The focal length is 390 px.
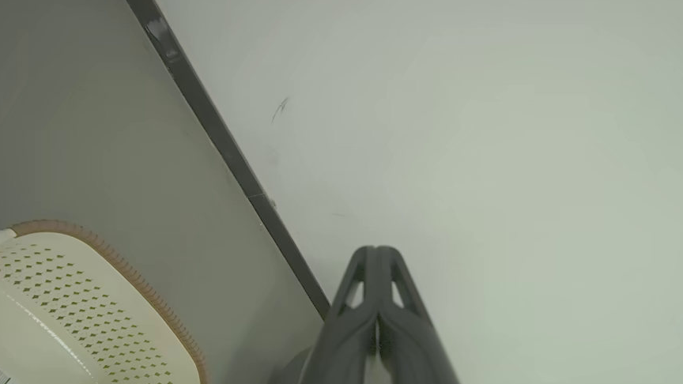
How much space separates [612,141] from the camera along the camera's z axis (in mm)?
701

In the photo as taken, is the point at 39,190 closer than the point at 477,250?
Yes

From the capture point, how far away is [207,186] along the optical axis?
0.85 meters

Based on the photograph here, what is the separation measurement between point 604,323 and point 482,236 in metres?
0.44

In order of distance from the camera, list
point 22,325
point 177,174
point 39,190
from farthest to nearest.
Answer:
point 177,174 > point 39,190 > point 22,325

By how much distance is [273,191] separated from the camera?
0.94 meters

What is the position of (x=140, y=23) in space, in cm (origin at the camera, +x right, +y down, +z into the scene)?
(-37.7, -31.7, 78.6)

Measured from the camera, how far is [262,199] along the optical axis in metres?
0.95

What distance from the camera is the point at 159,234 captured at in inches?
27.65

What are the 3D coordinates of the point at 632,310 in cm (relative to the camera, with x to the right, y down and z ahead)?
(74.0, 30.0, 87.1)

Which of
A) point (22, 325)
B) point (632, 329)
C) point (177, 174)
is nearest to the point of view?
point (22, 325)

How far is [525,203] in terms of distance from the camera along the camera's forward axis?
80.4cm

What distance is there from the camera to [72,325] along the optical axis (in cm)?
49.9

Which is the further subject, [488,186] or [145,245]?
[488,186]

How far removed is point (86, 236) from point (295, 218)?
562 millimetres

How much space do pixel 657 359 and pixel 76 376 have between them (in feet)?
4.33

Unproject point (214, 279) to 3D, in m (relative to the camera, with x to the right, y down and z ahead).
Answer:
(-0.256, 0.178, 0.795)

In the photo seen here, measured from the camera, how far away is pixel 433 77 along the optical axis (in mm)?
728

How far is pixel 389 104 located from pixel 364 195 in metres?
0.22

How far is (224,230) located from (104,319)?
37.7cm

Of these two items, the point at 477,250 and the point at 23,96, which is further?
the point at 477,250

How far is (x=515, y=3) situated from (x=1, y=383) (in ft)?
2.89

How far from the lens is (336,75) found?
767 mm
